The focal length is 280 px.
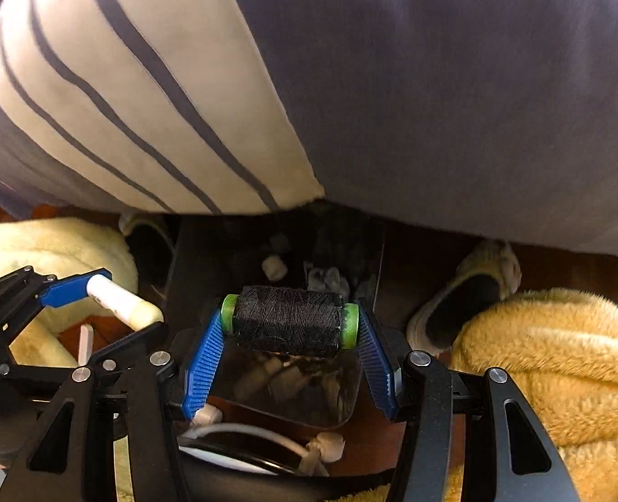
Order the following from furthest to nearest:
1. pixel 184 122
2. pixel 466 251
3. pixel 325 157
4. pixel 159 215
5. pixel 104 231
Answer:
pixel 159 215 → pixel 466 251 → pixel 104 231 → pixel 325 157 → pixel 184 122

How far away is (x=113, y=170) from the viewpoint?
0.524ft

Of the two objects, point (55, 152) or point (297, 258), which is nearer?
point (55, 152)

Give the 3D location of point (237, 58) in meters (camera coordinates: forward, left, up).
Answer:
(0.074, 0.023, 0.064)

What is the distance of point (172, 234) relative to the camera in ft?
1.63

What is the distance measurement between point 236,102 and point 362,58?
0.176 feet

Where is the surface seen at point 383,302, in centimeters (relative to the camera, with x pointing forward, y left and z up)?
(40.9, -11.3, -7.8)

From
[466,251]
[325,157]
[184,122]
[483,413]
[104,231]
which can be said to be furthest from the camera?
[466,251]

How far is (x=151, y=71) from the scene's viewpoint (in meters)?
0.08

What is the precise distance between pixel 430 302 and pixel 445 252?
0.08m

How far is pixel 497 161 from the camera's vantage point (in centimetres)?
9.8

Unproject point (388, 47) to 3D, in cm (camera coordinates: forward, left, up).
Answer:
(6.2, -2.4, 5.7)

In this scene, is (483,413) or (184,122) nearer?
(483,413)

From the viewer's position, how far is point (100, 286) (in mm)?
135

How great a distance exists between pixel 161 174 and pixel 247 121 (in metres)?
0.09

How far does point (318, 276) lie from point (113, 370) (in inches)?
14.34

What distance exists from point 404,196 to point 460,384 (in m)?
0.12

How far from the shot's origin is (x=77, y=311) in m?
0.25

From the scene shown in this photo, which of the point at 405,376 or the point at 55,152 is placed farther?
the point at 55,152

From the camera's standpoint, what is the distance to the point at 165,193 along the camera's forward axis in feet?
0.65

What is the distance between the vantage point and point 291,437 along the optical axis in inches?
14.93

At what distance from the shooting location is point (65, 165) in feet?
0.49
